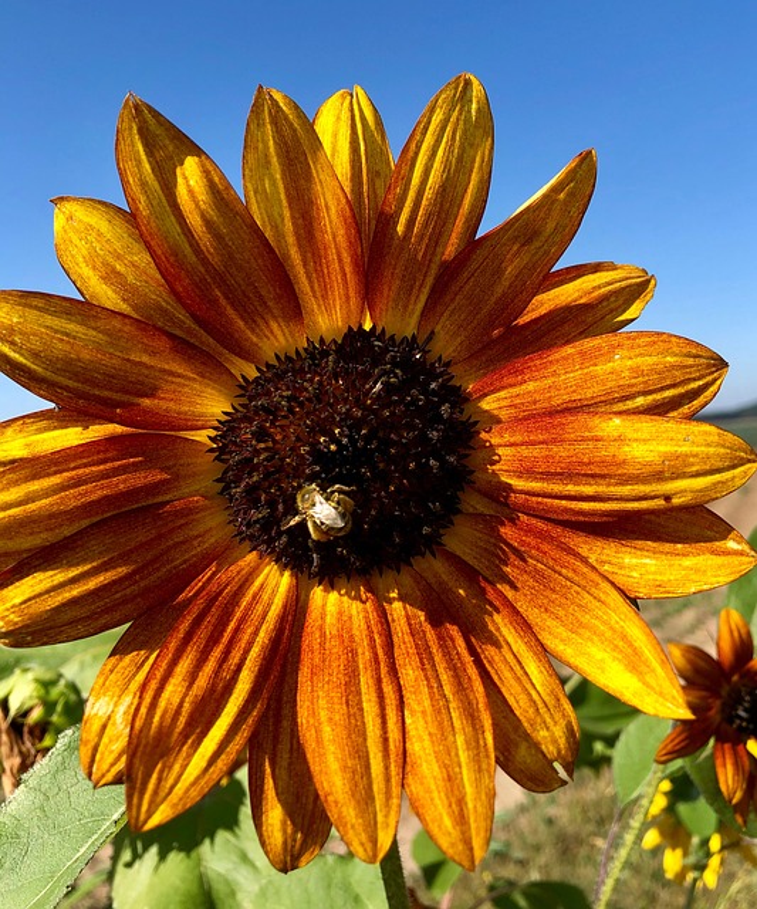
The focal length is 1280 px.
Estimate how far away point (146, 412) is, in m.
0.242
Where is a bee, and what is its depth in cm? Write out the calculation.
Pixel: (324, 512)
Edges: (281, 526), (351, 510)
Size in the image = sqrt((351 - 281)**2 + (526 - 510)**2) = 72 px
Real size ~ 1.3 cm
Depth = focal length * real size / size in the image = 1280 * 1.3 / 72 = 23.1 cm
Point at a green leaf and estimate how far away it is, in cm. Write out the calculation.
Pixel: (636, 754)
Edges: (618, 801), (652, 716)
Size in the image = sqrt((652 - 618)**2 + (801 - 716)**2) = 92 px
Real size ~ 2.5 cm
Depth = focal length * real size / size in the image = 1280 * 2.5 / 92 = 34.8 cm
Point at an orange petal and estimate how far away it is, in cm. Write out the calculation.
Pixel: (440, 719)
Edges: (409, 568), (472, 867)
Size in the image = sqrt((472 - 409)**2 + (867 - 568)**2) = 306 px
Real size ~ 5.4 cm
Depth = focal length * real size / size in the image = 1280 * 5.4 / 306 = 22.6 cm
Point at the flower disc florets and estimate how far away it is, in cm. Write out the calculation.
Pixel: (347, 453)
Edges: (236, 527), (458, 385)
Size in the image = sqrt((458 - 236)**2 + (527 - 385)**2) = 264 px
Real size ~ 5.2 cm
Depth = focal length * real size / size in the image = 1280 * 5.2 / 264 = 25.2 cm
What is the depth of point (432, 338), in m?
0.257
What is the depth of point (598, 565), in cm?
23.6
